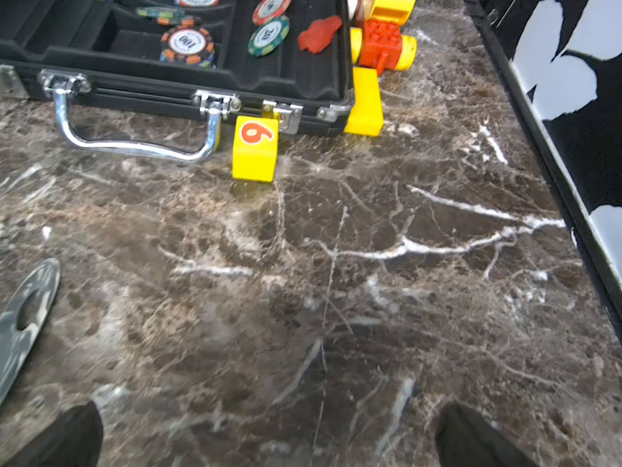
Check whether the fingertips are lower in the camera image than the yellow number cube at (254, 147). yes
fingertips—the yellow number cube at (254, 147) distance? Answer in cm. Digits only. 15.1
